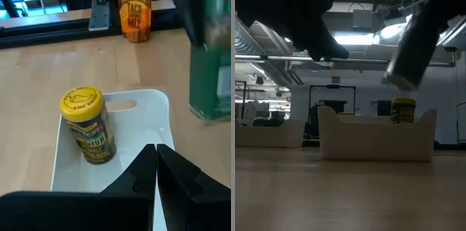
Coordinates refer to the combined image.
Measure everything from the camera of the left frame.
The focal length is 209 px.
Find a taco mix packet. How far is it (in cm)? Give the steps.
Position in the image: (136, 11)
Edge pixels: (120, 21), (151, 21)
Size in pixels = 151 - 120 = 31 px
Actual size ≈ 6.9 cm
Distance from the camera = focal length × actual size / size in pixels = 209 × 6.9 / 31 = 46.5 cm
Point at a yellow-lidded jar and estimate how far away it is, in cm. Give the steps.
Position in the image: (87, 125)
Edge pixels: (70, 130), (107, 121)
Size in pixels = √((107 - 70)² + (130 - 121)²) = 38 px
Actual size ≈ 4.3 cm
Distance from the camera = focal length × actual size / size in pixels = 209 × 4.3 / 38 = 23.6 cm
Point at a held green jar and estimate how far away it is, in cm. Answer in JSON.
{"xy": [223, 61], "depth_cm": 16.6}
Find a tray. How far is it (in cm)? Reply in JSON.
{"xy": [141, 131], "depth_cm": 32.9}
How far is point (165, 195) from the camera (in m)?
0.083
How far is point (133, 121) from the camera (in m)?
0.316
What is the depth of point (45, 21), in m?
0.593
